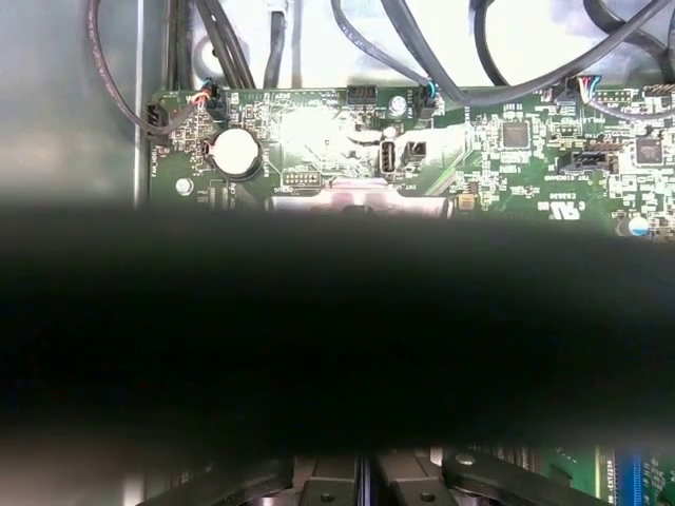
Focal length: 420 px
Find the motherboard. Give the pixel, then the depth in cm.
(496, 170), 18.2 cm
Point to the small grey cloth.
I don't see a small grey cloth.
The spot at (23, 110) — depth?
~11.4 cm
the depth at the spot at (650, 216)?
~18.0 cm
